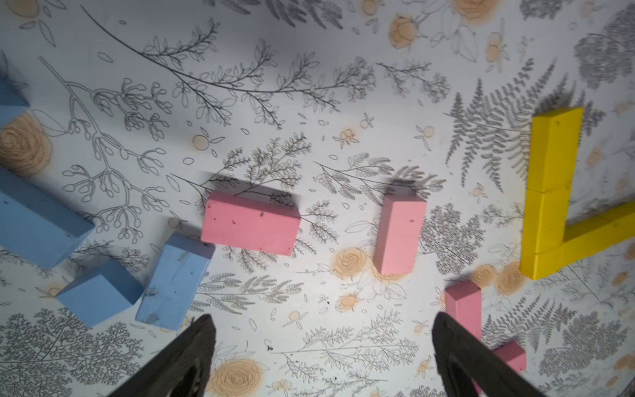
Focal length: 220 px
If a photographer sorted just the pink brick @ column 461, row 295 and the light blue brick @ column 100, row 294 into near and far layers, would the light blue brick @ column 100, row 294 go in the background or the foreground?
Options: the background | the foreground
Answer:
the foreground
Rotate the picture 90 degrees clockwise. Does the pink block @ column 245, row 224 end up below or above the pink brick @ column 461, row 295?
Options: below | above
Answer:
above
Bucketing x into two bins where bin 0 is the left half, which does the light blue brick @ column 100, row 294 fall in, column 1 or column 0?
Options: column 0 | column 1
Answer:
column 0
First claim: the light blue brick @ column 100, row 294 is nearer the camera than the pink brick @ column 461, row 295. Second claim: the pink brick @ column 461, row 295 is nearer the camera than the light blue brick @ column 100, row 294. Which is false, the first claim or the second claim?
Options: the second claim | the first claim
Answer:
the second claim
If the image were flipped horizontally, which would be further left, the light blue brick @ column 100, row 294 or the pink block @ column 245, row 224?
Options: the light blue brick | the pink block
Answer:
the pink block
